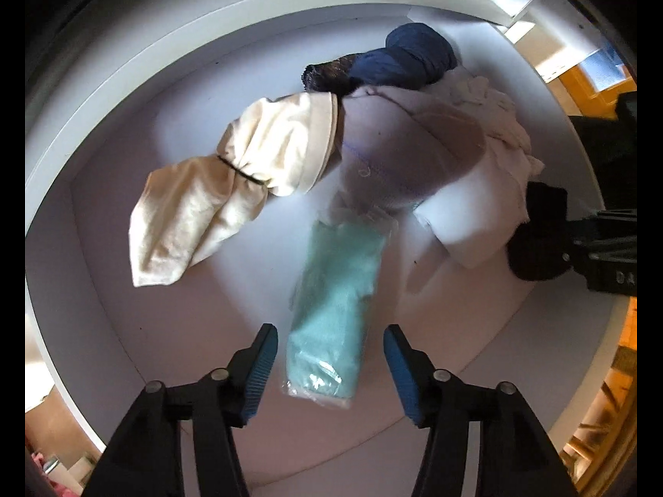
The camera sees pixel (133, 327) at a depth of 16.6 cm.
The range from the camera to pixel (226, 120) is 19.6 cm.
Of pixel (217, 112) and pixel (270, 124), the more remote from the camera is pixel (217, 112).
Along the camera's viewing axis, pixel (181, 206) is 12.7 cm out.
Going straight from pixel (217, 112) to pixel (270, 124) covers 10.9 cm.
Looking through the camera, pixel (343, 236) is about 17.4 cm away.
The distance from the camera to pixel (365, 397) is 19.3 cm.
